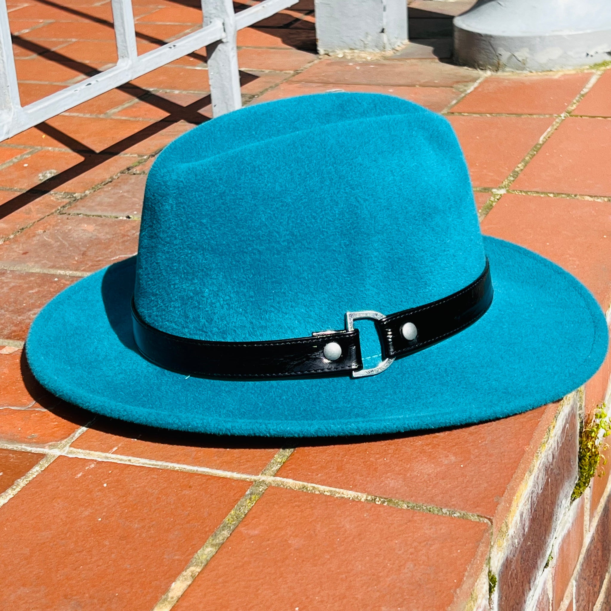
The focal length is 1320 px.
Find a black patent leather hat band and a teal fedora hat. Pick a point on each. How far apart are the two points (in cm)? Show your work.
Black patent leather hat band: at (319, 345), depth ≈ 72.8 cm
Teal fedora hat: at (299, 277), depth ≈ 72.9 cm
Difference in the image plane ≈ 3.9 cm
Depth difference = 72.9 - 72.8 = 0.1 cm
Straight-line distance = √(difference in the image plane² + depth difference²) = √(3.9² + 0.1²) = 3.9 cm
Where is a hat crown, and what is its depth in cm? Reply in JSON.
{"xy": [305, 218], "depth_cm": 72.3}
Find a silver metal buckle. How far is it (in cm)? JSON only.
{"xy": [351, 328], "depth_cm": 72.7}
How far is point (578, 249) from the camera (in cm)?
100.4
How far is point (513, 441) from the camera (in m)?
0.756
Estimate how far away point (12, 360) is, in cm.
89.4
